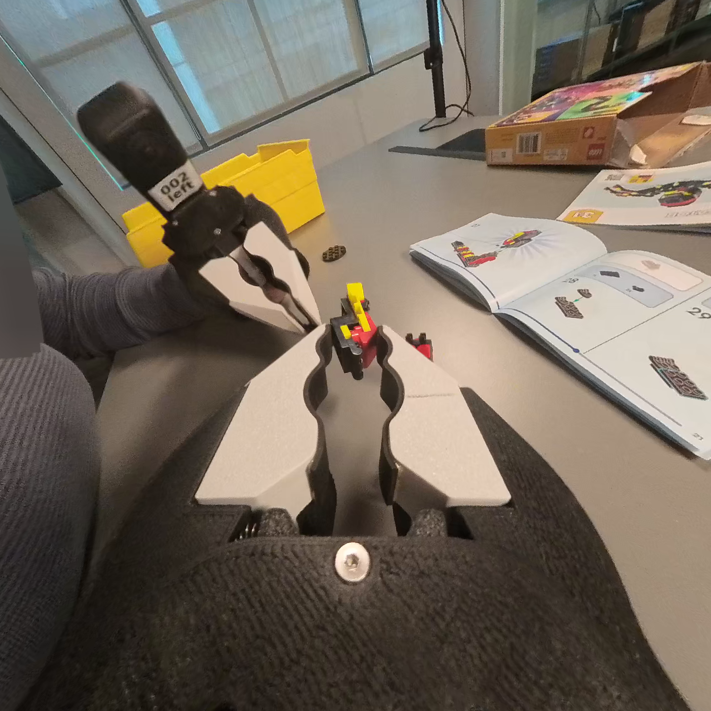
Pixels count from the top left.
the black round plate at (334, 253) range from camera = 37.9 centimeters.
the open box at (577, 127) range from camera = 31.6 centimeters.
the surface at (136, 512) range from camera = 6.1 centimeters.
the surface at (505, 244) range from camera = 25.7 centimeters.
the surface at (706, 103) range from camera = 32.7 centimeters.
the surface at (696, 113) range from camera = 32.8 centimeters.
